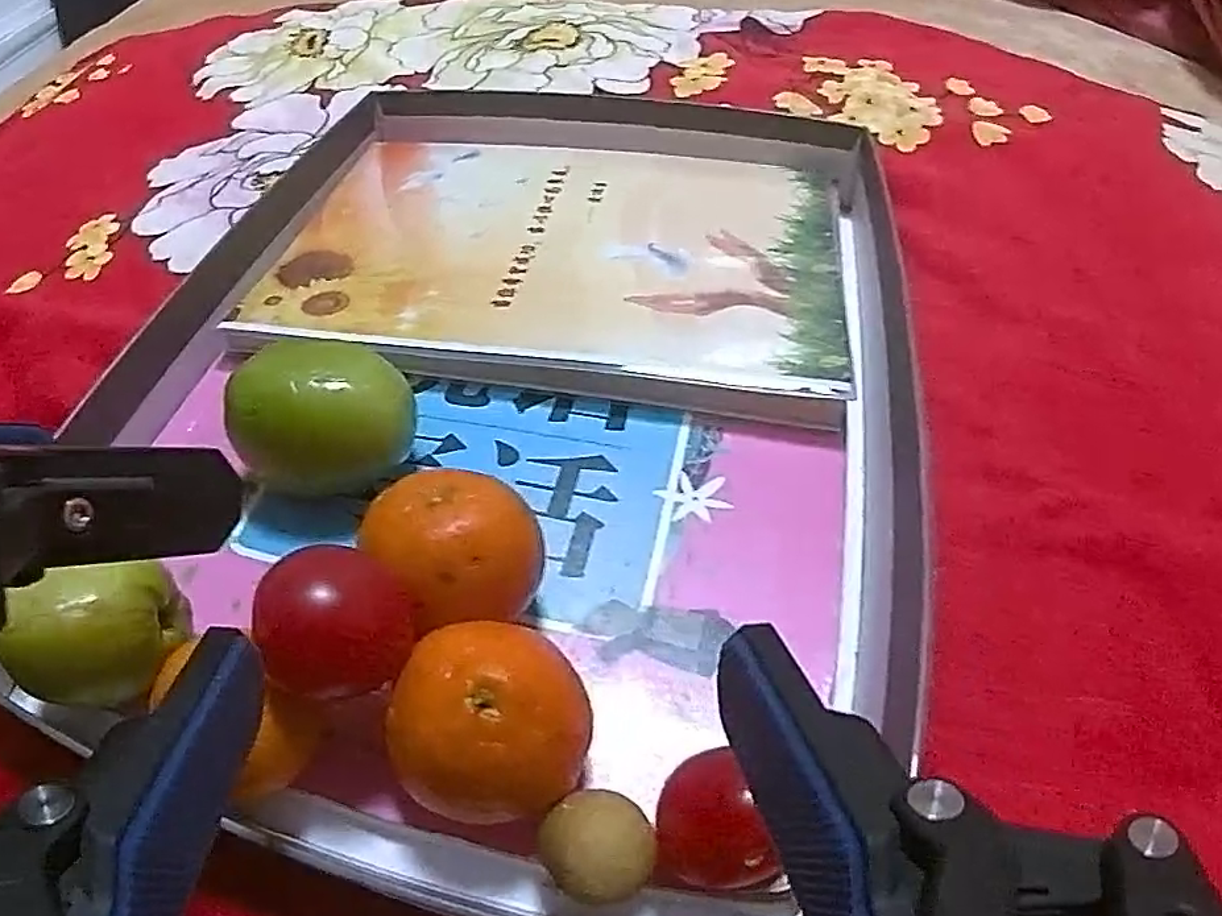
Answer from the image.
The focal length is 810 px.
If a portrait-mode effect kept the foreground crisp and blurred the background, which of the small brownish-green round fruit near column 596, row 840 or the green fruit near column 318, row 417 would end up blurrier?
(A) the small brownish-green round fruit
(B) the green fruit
B
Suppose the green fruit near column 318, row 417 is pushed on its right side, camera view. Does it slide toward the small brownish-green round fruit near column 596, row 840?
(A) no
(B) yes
A
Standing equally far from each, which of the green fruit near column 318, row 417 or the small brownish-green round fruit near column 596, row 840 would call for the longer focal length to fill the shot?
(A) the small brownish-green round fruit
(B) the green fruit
A
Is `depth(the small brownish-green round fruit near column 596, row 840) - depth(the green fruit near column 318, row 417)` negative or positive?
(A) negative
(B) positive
A
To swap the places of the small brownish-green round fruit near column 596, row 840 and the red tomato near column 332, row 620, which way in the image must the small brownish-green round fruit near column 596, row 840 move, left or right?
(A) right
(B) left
B
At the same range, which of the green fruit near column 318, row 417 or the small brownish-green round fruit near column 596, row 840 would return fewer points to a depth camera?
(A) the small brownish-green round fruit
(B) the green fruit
A
